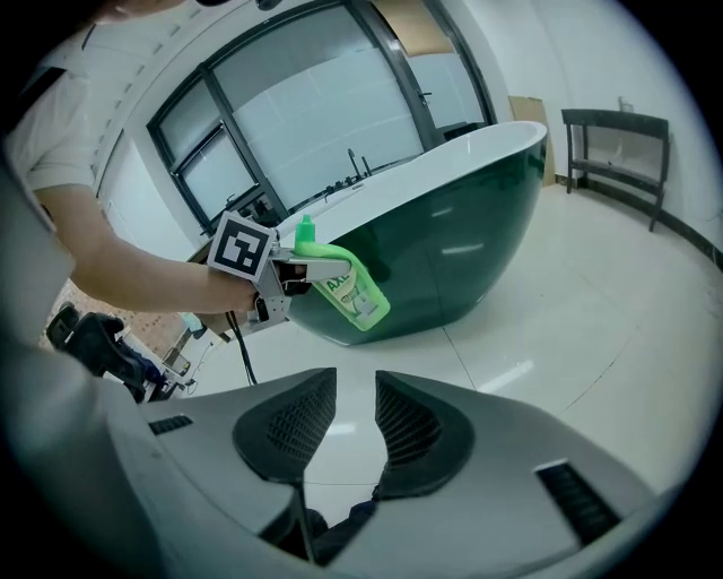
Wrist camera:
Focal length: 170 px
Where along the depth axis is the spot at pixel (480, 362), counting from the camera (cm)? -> 48.2 cm
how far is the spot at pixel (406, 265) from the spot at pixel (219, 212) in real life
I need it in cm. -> 204.6 cm
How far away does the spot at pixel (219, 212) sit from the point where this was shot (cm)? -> 142.4 cm
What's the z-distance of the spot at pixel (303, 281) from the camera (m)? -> 0.243 m
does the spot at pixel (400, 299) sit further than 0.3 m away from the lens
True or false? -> True
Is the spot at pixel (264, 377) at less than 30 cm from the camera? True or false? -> False
